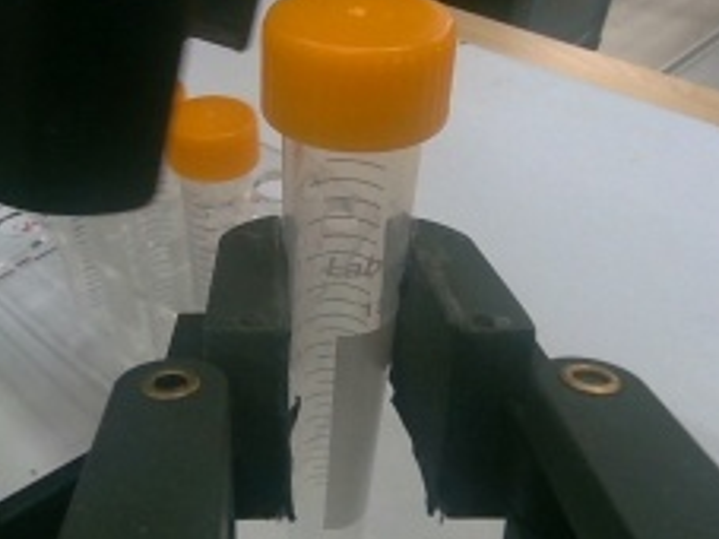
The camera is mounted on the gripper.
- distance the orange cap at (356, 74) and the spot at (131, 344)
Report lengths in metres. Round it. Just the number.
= 0.18
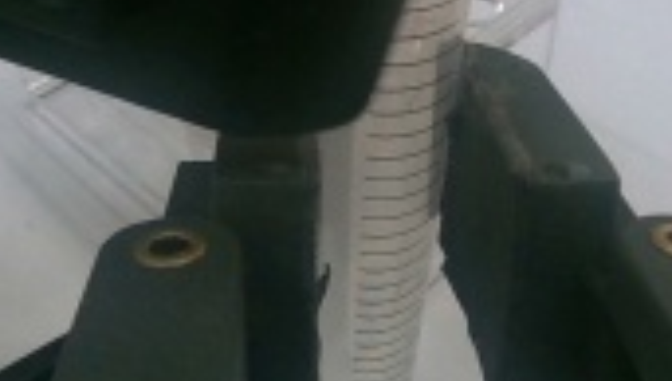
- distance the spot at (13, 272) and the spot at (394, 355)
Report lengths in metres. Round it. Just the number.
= 0.17
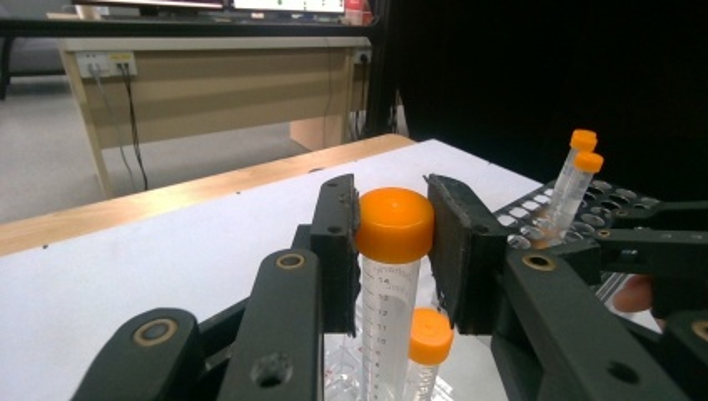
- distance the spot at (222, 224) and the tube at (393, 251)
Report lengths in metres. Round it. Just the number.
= 0.35
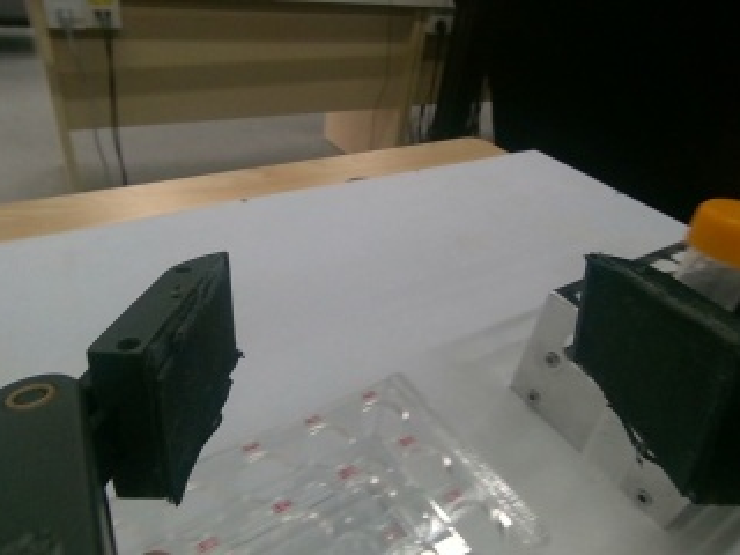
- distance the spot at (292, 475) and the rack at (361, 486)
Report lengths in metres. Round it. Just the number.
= 0.02
